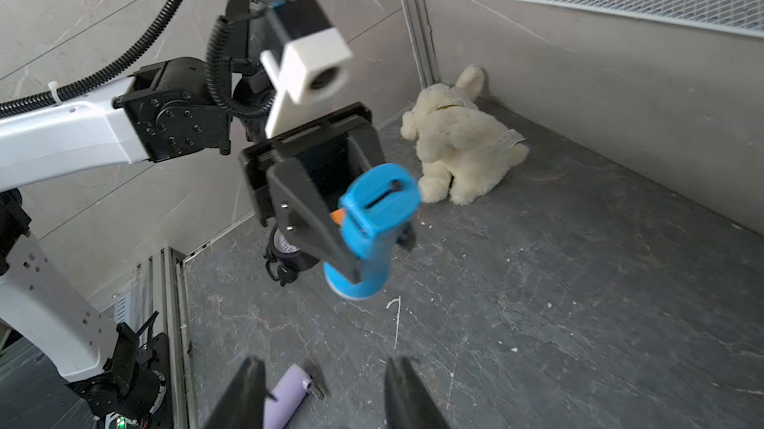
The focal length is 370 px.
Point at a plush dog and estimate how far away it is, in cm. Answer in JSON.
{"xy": [469, 150], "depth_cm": 55.0}
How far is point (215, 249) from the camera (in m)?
0.76
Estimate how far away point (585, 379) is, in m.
0.38
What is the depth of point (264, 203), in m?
0.26
